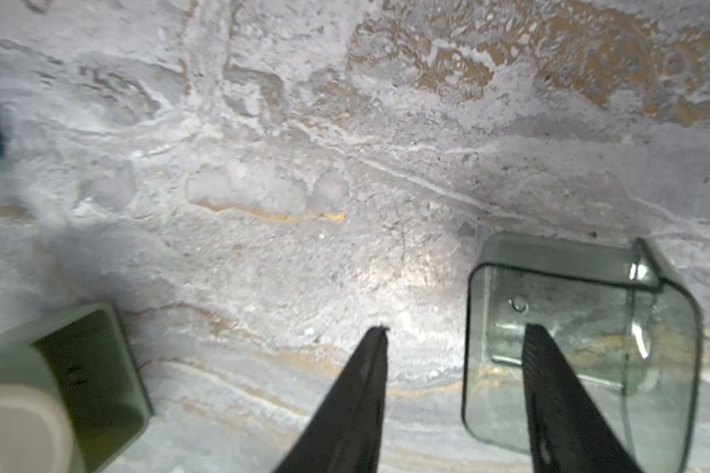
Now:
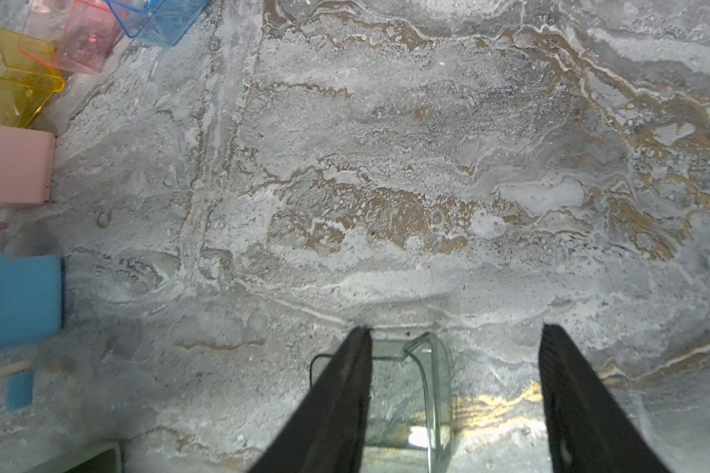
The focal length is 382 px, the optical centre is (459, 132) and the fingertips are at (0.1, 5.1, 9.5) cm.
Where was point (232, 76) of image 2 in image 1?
out of view
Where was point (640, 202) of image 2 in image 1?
out of view
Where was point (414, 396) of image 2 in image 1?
[594, 316]
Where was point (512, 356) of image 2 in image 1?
out of view
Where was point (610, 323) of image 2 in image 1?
out of view
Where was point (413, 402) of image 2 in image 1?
[591, 323]
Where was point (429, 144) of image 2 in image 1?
out of view
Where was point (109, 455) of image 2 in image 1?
[102, 321]
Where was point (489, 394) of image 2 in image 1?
out of view
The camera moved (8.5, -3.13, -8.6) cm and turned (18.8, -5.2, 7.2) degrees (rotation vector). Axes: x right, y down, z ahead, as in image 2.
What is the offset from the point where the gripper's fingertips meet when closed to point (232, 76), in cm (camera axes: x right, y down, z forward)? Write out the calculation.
In image 1: out of view, so can't triangulate
Estimated depth ≈ 25.1 cm
Right of the camera ≈ -14.9 cm
Down from the camera ≈ -3.4 cm
From the fingertips = (right, down, depth) - fingertips = (-14.9, -3.4, 25.1) - (0.1, 5.1, 9.5) = (-15.0, -8.5, 15.6) cm
Is that point where the fingertips would close? no
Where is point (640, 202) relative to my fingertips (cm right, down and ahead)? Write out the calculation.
In image 1: out of view, so can't triangulate
Estimated depth ≈ 16.8 cm
Right of the camera ≈ 8.0 cm
Down from the camera ≈ 2.9 cm
From the fingertips = (right, down, depth) - fingertips = (8.0, 2.9, 16.8) - (0.1, 5.1, 9.5) = (7.9, -2.2, 7.3) cm
Is that point where the fingertips would close? no
